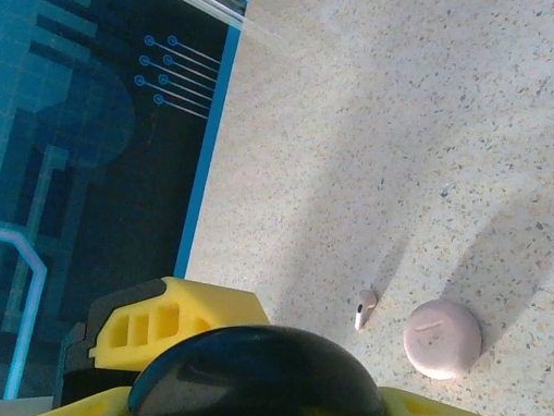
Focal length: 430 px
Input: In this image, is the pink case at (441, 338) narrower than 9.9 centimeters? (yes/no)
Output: yes
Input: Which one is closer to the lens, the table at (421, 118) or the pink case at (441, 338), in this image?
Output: the pink case
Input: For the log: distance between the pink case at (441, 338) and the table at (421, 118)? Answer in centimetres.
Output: 18.0 centimeters
